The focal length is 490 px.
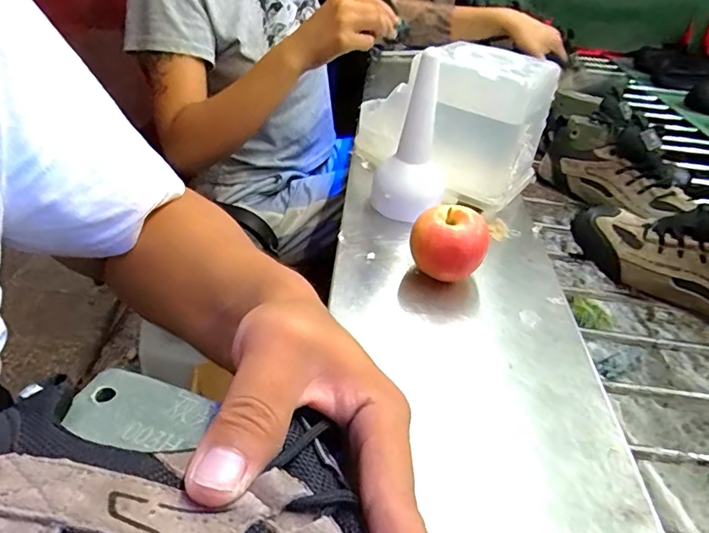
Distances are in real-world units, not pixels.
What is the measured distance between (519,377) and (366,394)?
265mm

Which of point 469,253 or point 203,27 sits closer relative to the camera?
point 469,253

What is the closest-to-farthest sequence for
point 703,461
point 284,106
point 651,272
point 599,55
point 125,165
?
point 125,165 < point 703,461 < point 651,272 < point 284,106 < point 599,55

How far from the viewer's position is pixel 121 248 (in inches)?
13.69

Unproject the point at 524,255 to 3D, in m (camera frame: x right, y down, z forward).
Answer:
(0.194, -0.012, 0.565)

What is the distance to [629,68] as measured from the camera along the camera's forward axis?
4.983 feet

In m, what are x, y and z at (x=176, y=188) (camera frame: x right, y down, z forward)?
(-0.131, -0.057, 0.358)

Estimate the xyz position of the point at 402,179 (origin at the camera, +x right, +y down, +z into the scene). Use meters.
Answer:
(0.057, -0.103, 0.586)

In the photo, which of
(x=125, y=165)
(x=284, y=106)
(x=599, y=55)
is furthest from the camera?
(x=599, y=55)

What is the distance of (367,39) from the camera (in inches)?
24.40

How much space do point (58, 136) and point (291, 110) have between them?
0.669 metres

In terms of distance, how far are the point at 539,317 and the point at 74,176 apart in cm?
40.8

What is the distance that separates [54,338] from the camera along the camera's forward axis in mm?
434

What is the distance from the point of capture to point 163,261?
341 millimetres

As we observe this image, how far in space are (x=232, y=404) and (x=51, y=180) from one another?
19.1 centimetres

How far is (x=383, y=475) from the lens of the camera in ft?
0.553

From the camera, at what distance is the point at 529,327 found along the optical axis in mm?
469

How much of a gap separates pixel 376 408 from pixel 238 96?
59.6cm

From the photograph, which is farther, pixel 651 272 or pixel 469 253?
pixel 651 272

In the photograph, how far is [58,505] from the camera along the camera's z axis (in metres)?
0.133

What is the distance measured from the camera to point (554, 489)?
0.340 m

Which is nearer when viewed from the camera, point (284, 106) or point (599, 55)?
point (284, 106)

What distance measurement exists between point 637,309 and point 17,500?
88.7 centimetres
